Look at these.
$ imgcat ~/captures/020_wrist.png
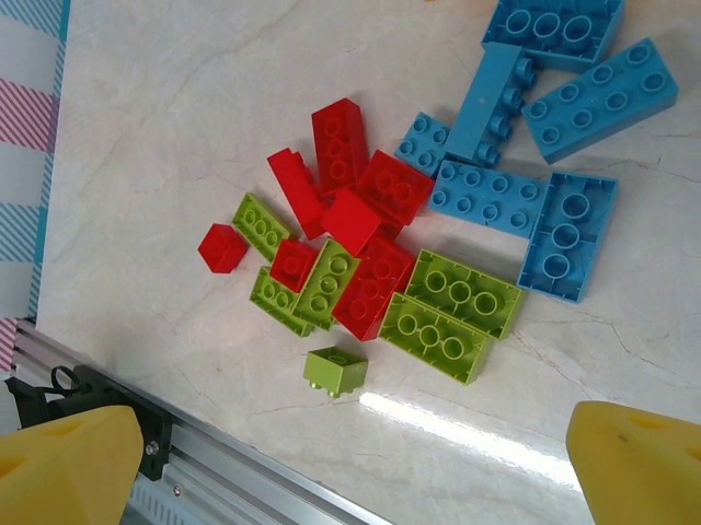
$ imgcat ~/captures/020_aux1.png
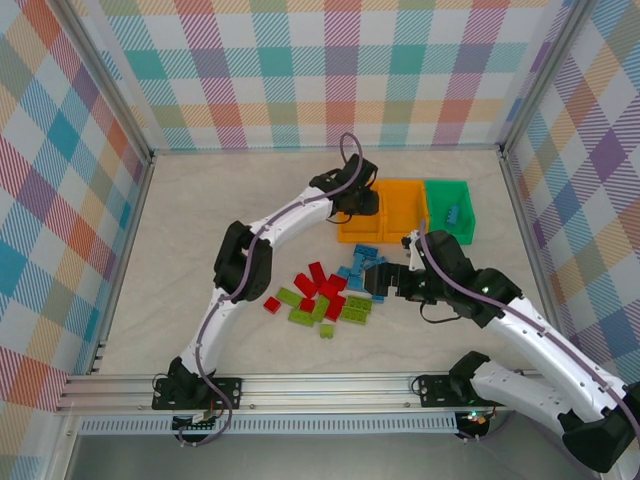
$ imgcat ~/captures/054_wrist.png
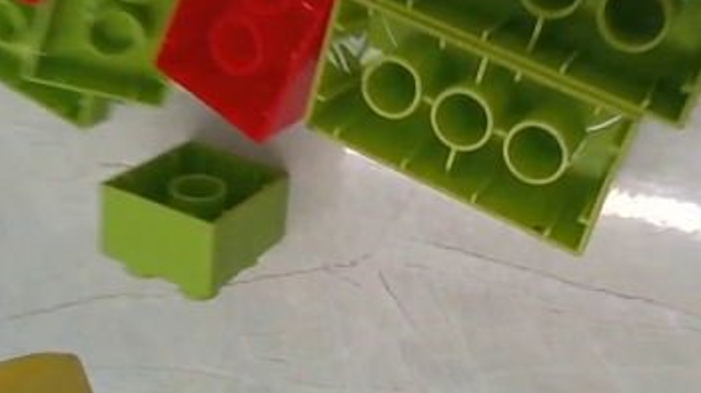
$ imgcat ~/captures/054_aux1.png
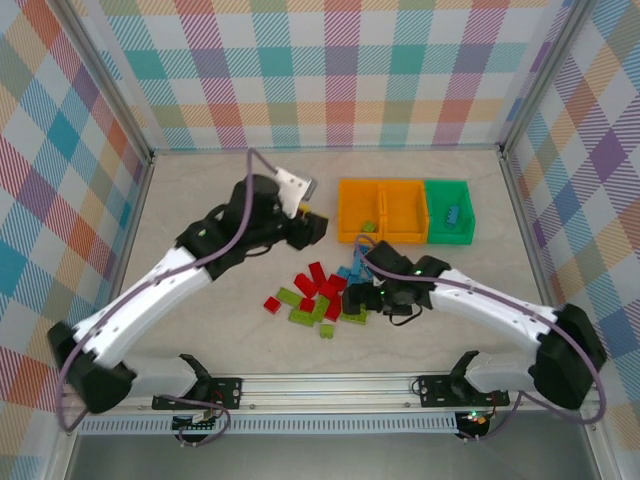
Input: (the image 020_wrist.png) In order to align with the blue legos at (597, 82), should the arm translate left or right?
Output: right
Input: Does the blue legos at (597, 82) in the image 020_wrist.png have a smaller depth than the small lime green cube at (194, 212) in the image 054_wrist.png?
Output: no
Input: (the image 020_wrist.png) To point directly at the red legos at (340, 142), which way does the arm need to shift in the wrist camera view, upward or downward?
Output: up
